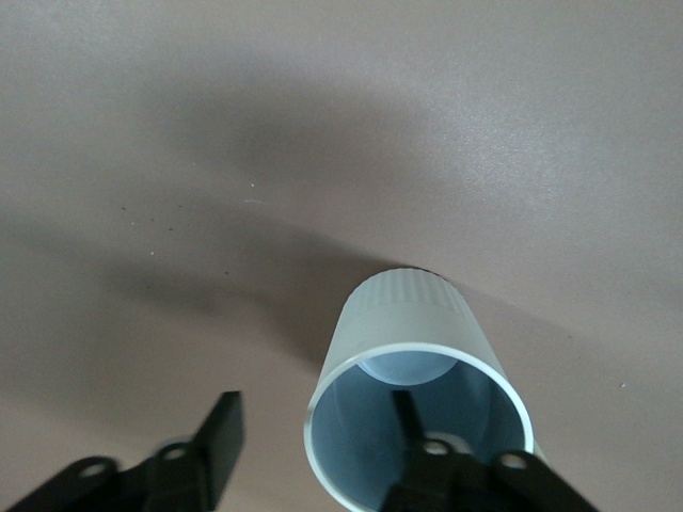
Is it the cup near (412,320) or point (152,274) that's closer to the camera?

the cup near (412,320)

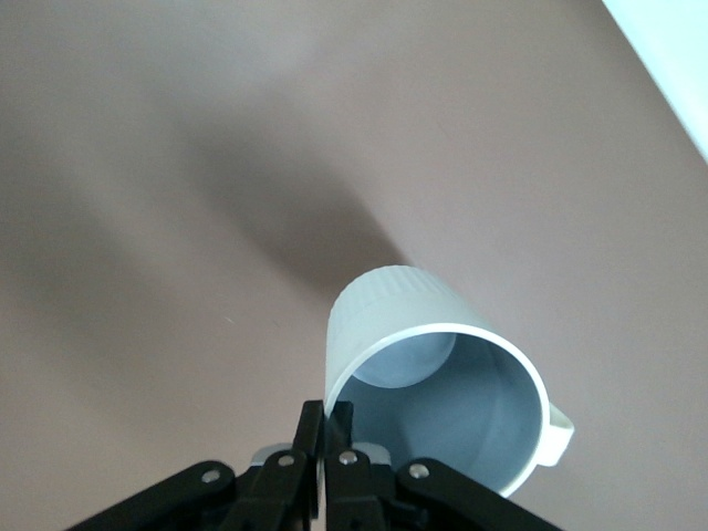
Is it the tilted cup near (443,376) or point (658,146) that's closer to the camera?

the tilted cup near (443,376)

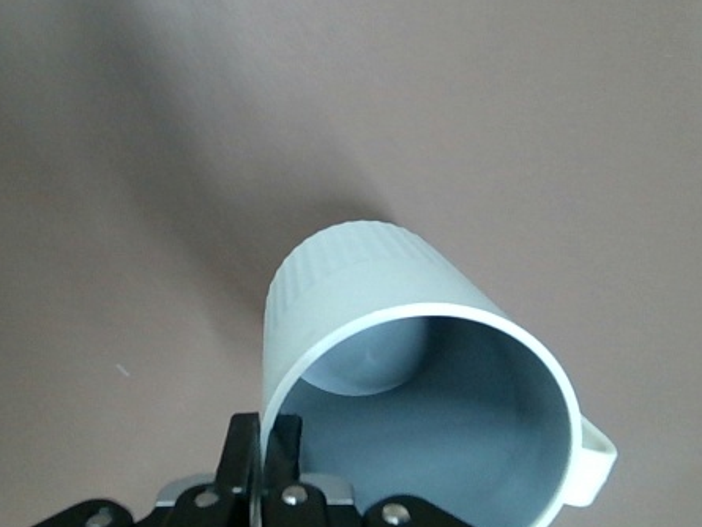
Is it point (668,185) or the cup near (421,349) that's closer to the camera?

the cup near (421,349)

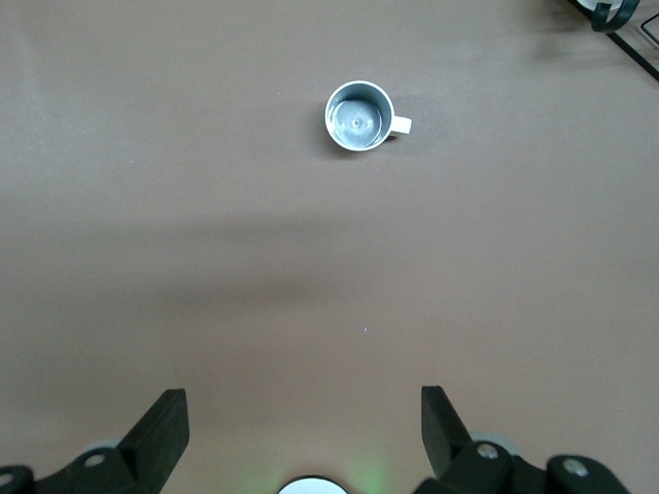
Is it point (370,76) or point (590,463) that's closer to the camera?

point (590,463)

